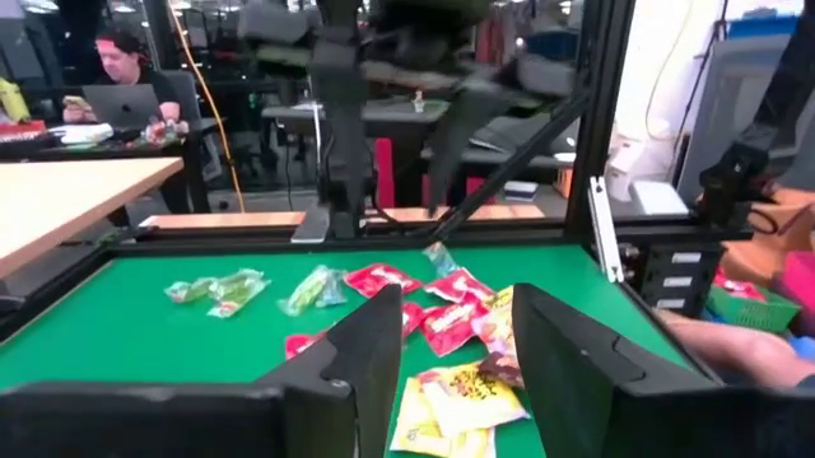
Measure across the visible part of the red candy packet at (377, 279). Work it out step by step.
Physical span ≈ 8.6 cm
Edges: (347, 282), (411, 277)
Apparent span = √((411 - 347)² + (282 - 277)²) = 64 px
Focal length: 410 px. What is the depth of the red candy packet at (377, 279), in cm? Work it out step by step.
Distance = focal length · physical span / apparent span = 410 · 8.6 / 64 = 55.1 cm
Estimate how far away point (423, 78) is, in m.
0.237
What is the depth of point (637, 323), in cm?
46.1
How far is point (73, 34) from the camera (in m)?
2.818
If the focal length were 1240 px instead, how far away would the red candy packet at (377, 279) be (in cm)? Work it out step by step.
Distance = focal length · physical span / apparent span = 1240 · 8.6 / 64 = 166.6 cm
